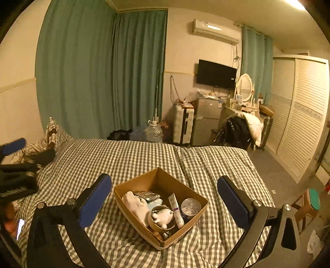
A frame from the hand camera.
the foil blister pack at pixel (147,195) depth from viewpoint - 396 mm
the small fridge at pixel (206,121) distance from lens - 1907 mm
the round tin at pixel (190,206) vs the suitcase at pixel (183,125) farther - the suitcase
the spot at (75,116)/the checked bed cover at pixel (144,156) farther from lens - the spot at (75,116)
the brown cardboard box at pixel (186,190) z distance from camera - 373 mm
the spot at (187,239) depth estimate - 281 mm
the white tube at pixel (176,209) z-depth - 332 mm
dist the white cloth at pixel (134,204) to the round tin at pixel (190,206) - 167 mm
